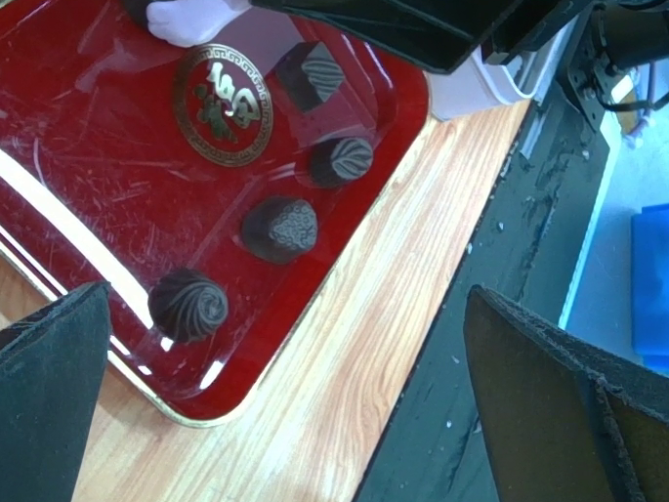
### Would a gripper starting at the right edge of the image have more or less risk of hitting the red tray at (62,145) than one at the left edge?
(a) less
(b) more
(a)

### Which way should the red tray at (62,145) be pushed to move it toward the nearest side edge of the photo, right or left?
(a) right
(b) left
(b)

